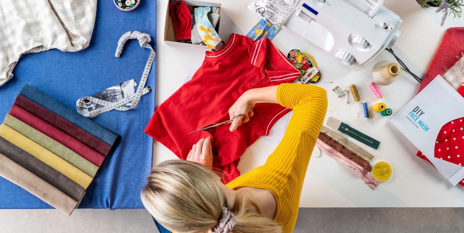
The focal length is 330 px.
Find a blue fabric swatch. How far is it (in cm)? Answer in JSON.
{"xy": [67, 114], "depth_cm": 118.5}
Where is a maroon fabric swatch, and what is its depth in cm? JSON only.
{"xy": [63, 125], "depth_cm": 117.9}
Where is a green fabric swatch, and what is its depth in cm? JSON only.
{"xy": [51, 145], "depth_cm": 116.3}
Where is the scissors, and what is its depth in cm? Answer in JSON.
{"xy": [216, 124], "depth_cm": 114.2}
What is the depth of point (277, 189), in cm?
85.8
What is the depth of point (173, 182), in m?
0.69
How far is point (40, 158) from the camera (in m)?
1.15
